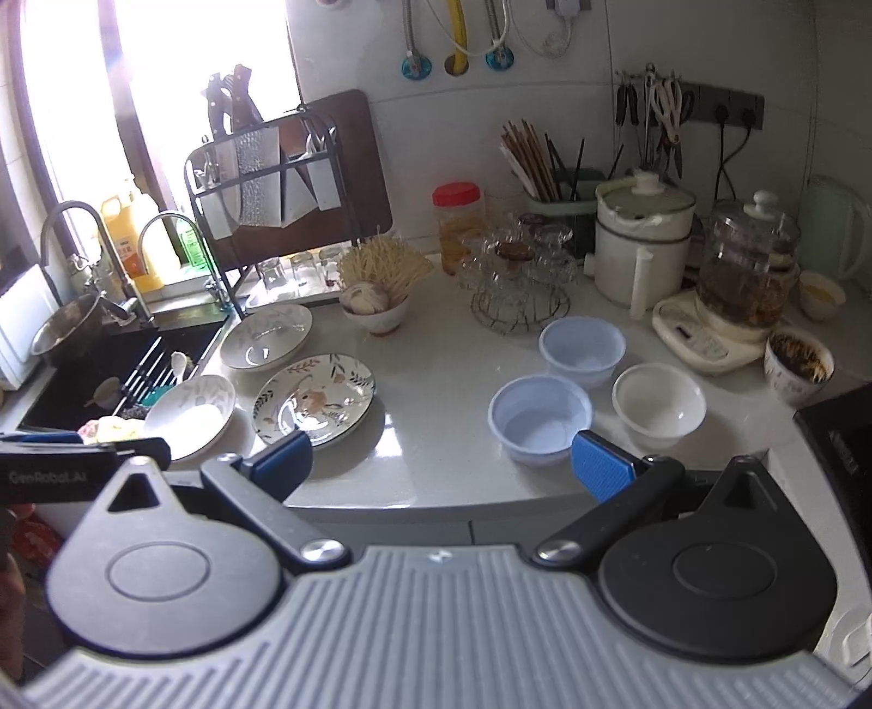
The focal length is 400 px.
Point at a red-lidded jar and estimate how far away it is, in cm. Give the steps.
Position in the image: (458, 205)
Edges: (438, 230), (485, 223)
Apparent span = √((485 − 438)² + (230 − 223)²) = 48 px
True span ≈ 9.1 cm
Depth = focal length × true span ÷ apparent span = 400 × 9.1 ÷ 48 = 75.8 cm
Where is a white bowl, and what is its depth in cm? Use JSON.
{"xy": [658, 402], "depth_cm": 45.9}
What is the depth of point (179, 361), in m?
0.77
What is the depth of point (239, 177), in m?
0.60
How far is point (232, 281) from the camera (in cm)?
80.7
